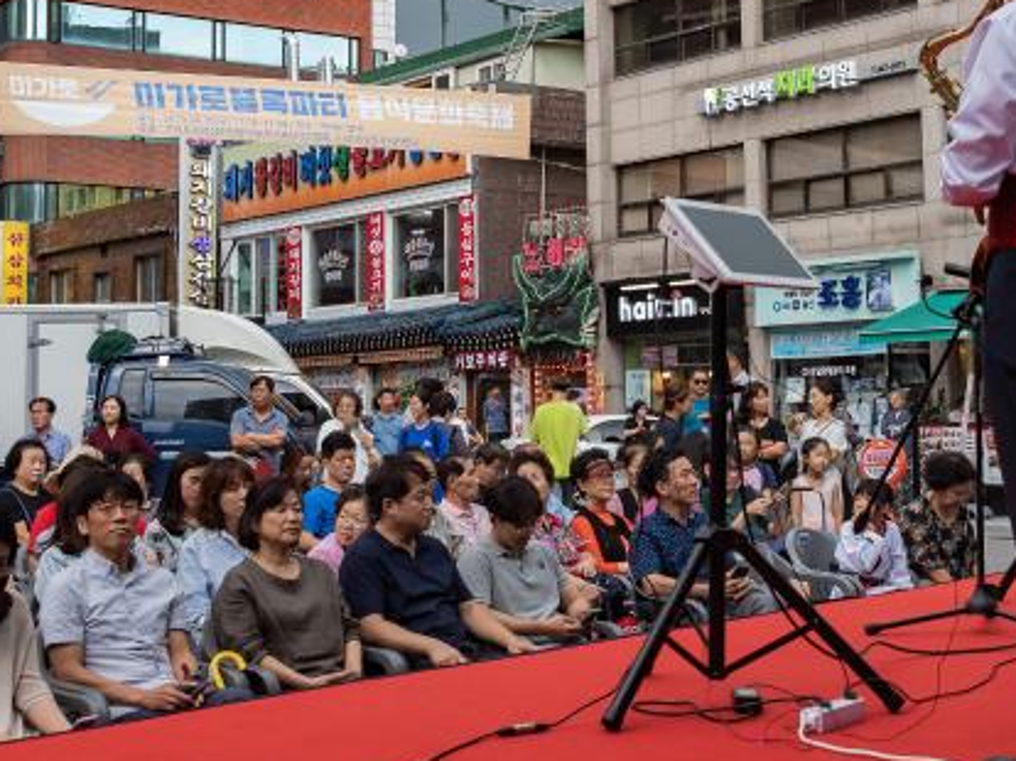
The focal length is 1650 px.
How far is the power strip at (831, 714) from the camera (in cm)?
373.6
